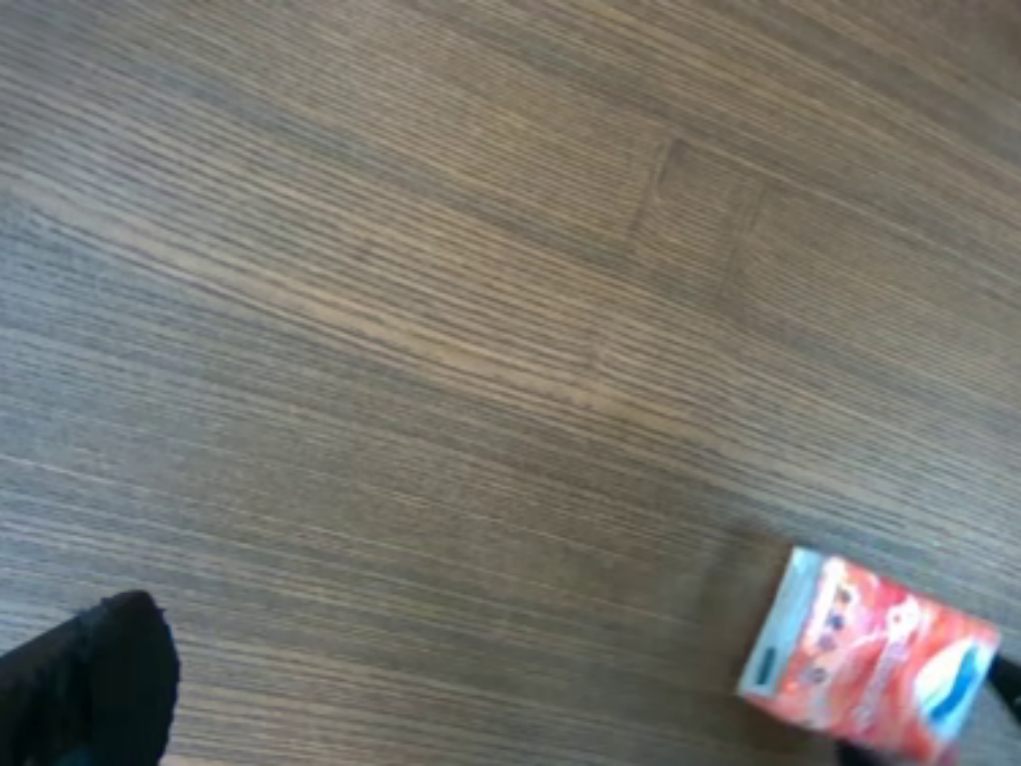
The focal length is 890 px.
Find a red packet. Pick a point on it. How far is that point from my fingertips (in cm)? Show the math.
Where the fingertips would meet: at (609, 640), depth ≈ 9.5 cm
Red packet: at (870, 661), depth ≈ 27.4 cm
Ahead = object depth − fingertip depth = 27.4 − 9.5 = 17.9 cm
Right of the fingertips ≈ 8.0 cm
Down from the fingertips ≈ 7.0 cm
Straight-line distance = √(ahead² + right² + down²) = √(17.9² + 8.0² + 7.0²) = 20.8 cm
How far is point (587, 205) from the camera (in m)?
0.28
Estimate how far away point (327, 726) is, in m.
0.25
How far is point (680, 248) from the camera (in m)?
0.29
